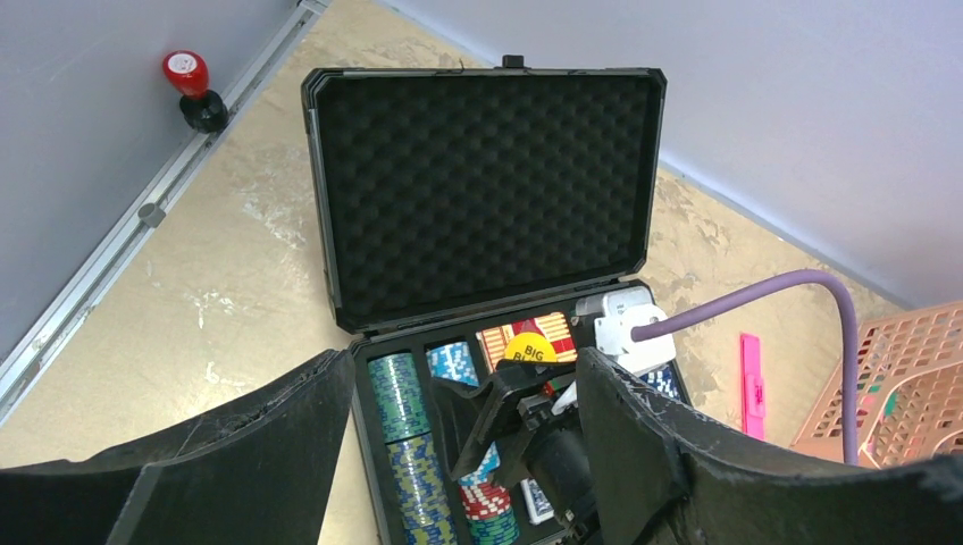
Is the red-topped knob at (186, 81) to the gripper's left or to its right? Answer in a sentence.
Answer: The side of the gripper that the red-topped knob at (186, 81) is on is the left.
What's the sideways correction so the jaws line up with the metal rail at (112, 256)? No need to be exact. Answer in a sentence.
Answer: Seen from the wrist camera, the metal rail at (112, 256) is offset from the fingertips by 33 cm to the left.
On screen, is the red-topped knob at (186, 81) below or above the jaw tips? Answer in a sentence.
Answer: The red-topped knob at (186, 81) appears above the jaw tips in the picture.
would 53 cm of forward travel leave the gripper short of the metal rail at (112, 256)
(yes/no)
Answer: No.
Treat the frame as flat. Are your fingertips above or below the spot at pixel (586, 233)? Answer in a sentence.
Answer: In the frame, the fingertips are below the spot at pixel (586, 233).
